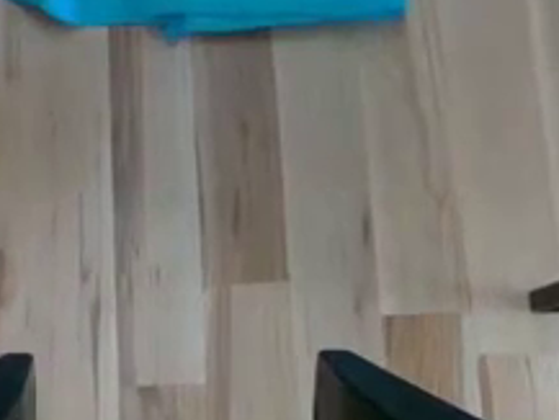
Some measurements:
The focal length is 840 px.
(1) Say whether the point at [475, 168] is located less than 7in from the camera that shot this.
Solution: Nope.
(2) distance from camera to the point at [186, 392]?
Solution: The z-distance from the camera to the point at [186, 392] is 16.3in.
(3) Looking at this photo, what's the depth of the point at [542, 32]?
Solution: The picture puts the point at [542, 32] at a depth of 18.7in.
